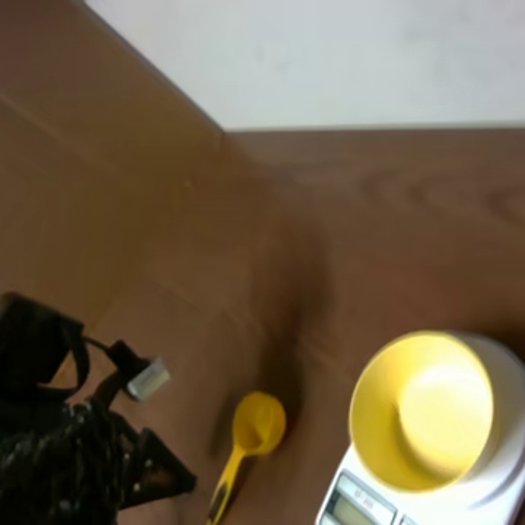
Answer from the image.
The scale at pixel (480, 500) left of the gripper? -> no
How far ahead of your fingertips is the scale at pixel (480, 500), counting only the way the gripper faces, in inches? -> 6.7 inches
